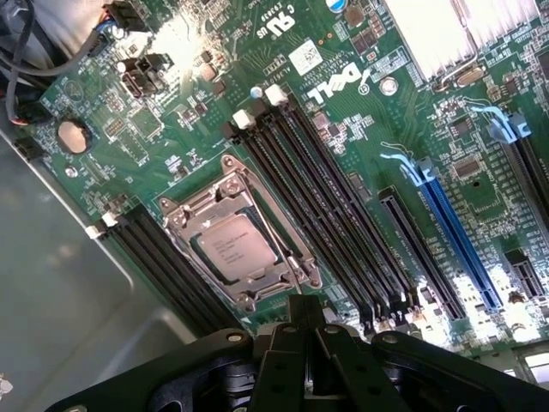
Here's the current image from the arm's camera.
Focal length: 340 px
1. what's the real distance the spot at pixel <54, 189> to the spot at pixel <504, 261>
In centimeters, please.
28.3 cm.
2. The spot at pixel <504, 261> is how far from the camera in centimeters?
18.2 cm.
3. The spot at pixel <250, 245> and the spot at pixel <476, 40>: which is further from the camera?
The spot at pixel <250, 245>.
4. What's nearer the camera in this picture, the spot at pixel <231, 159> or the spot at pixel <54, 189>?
The spot at pixel <231, 159>.
